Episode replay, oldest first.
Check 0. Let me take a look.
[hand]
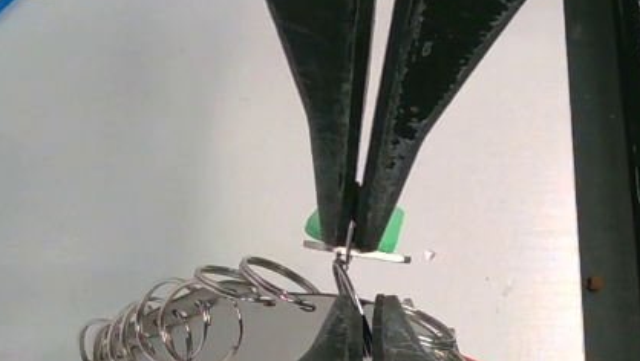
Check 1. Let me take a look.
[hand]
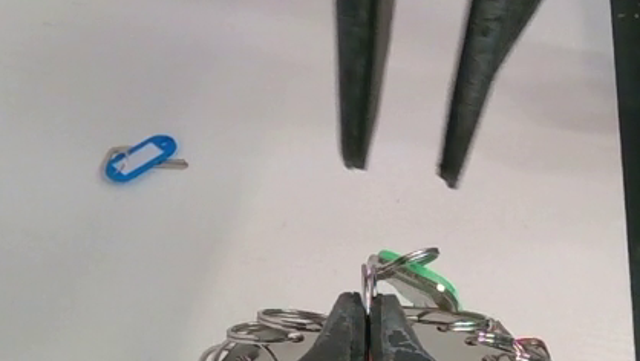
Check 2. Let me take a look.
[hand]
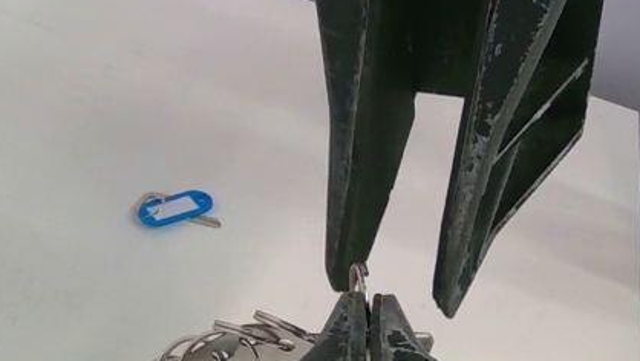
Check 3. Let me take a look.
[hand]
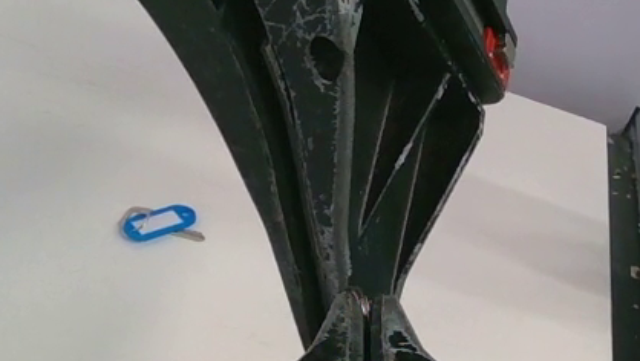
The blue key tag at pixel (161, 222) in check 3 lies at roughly 17 inches from the camera.
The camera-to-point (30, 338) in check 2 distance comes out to 13 inches.
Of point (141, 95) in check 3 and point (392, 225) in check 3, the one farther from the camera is point (141, 95) in check 3.
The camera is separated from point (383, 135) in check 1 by 17 inches.
